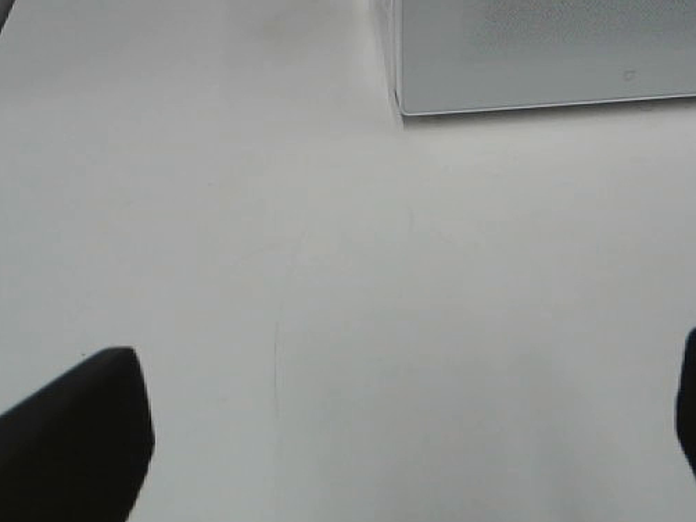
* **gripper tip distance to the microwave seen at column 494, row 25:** 41.0 centimetres
